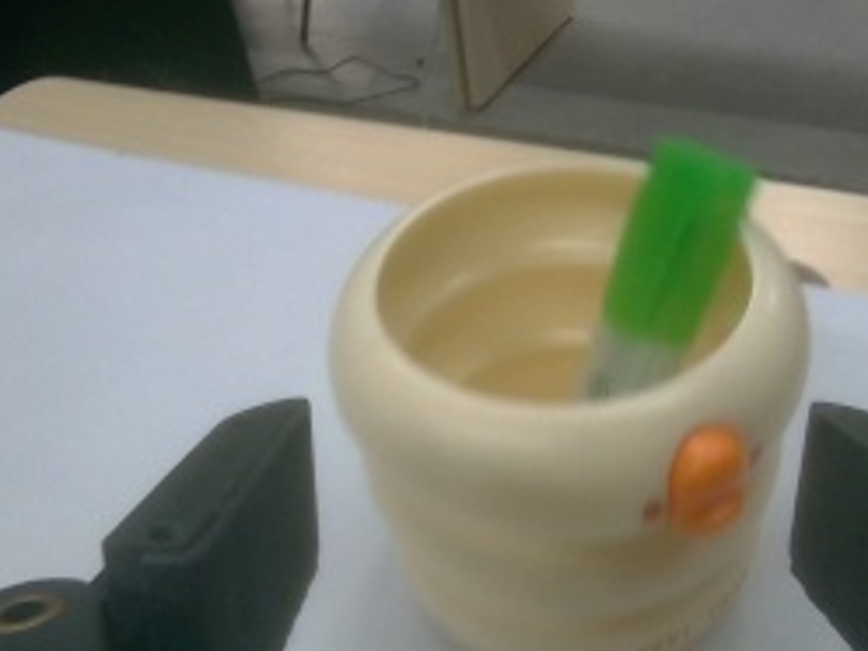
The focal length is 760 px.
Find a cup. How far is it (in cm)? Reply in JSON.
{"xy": [568, 505], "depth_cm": 13.7}
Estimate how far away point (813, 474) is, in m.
0.10
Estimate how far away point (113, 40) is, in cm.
115.6
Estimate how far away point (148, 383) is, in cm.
29.2
